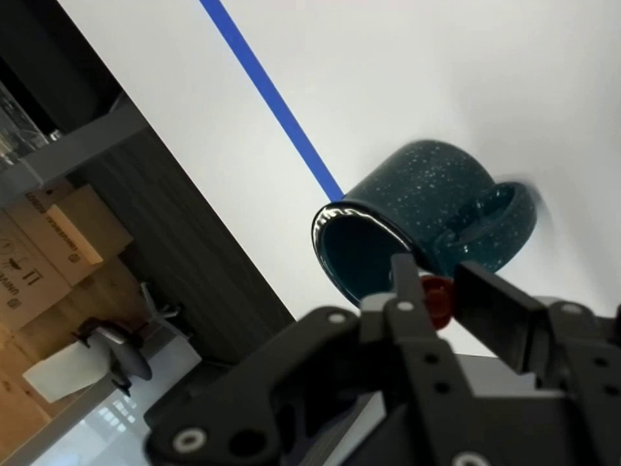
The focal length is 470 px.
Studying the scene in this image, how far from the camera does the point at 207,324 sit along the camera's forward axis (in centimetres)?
391.1

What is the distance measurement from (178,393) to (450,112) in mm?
4093

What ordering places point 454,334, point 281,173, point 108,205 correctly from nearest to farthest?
1. point 454,334
2. point 281,173
3. point 108,205

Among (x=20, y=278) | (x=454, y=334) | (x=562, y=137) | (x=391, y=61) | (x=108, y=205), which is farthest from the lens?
(x=108, y=205)

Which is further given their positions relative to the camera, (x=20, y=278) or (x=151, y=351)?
(x=151, y=351)

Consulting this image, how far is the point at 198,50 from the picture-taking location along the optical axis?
1.475 ft

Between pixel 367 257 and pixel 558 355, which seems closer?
pixel 558 355

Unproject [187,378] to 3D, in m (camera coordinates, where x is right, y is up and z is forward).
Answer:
(-1.016, -1.220, 4.061)

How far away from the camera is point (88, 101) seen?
1220mm

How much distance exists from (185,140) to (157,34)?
12.8 centimetres

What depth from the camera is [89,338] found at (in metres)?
3.706

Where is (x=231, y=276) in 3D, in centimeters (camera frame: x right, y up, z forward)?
(-49.2, -27.7, 305.5)

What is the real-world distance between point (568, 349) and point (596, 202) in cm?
21.1

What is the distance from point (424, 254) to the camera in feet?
0.876

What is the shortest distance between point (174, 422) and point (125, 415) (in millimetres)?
4386

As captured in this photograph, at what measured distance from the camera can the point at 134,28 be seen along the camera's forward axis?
503mm

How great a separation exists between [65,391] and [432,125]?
159.40 inches

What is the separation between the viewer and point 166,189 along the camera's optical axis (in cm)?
296.5

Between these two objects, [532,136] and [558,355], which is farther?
[532,136]

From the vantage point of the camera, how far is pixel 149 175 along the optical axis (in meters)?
3.026

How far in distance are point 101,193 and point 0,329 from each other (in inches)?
46.70

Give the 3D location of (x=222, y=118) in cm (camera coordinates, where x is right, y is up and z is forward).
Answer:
(-8.8, 11.6, 49.1)

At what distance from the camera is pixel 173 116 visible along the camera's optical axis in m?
0.561
